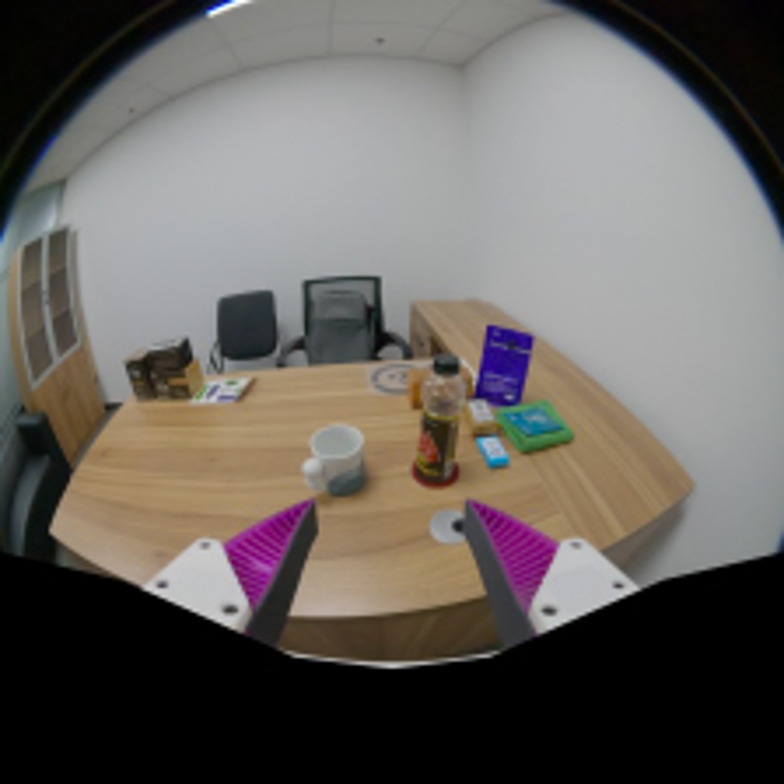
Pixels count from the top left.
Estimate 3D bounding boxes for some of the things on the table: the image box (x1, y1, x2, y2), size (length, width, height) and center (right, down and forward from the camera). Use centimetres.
1. white mug: [301, 424, 364, 497], [9.9, 9.4, 9.1], [-9.5, 12.6, 51.1] cm

